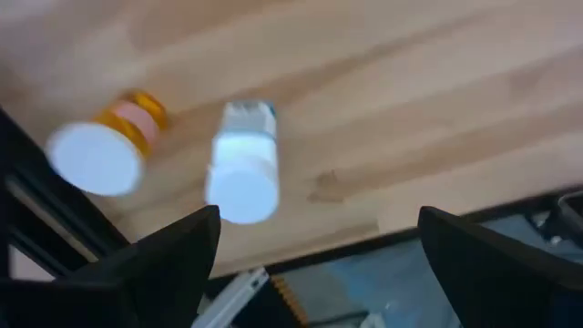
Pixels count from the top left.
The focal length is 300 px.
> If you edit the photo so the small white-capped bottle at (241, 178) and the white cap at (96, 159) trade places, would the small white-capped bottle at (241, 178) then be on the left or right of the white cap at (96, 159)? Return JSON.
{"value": "left"}
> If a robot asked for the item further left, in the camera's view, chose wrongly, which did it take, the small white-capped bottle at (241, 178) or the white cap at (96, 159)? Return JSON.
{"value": "the small white-capped bottle"}
